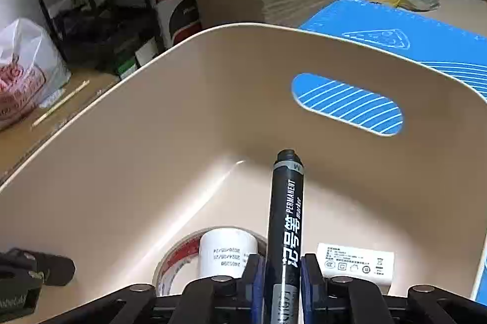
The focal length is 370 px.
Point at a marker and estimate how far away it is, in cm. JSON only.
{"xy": [284, 227], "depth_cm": 13.6}
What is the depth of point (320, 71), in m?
0.238
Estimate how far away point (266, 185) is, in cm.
30.0
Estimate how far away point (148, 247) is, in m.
0.259
